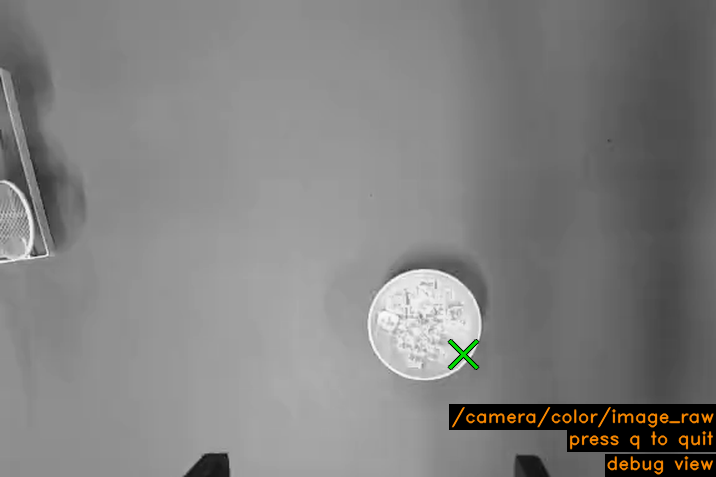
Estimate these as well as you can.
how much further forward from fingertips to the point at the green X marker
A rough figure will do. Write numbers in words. four hundred thirty-seven millimetres
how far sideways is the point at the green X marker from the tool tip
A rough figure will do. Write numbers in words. right: seventy-nine millimetres
